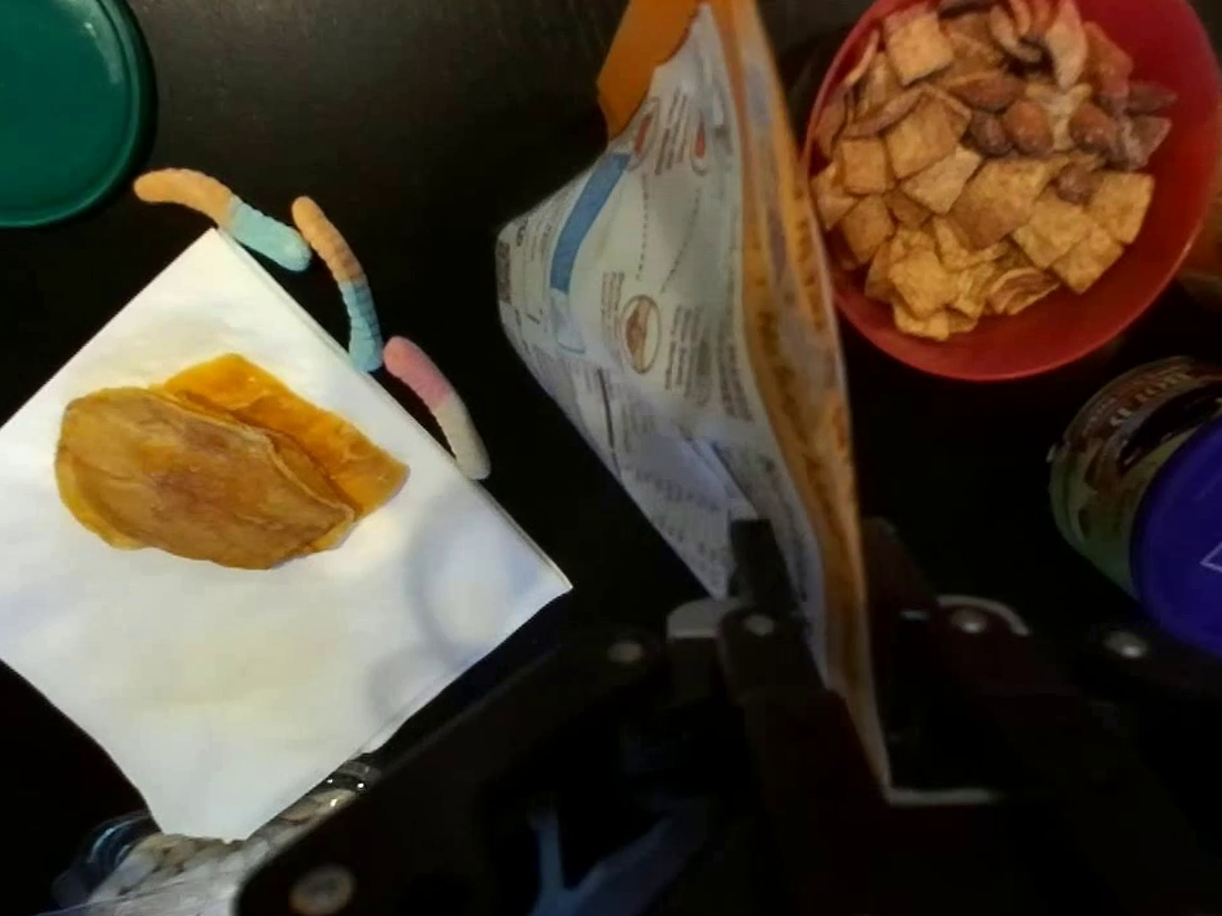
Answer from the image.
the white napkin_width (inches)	6.6
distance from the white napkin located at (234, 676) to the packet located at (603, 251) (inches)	9.4
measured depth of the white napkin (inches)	13.6
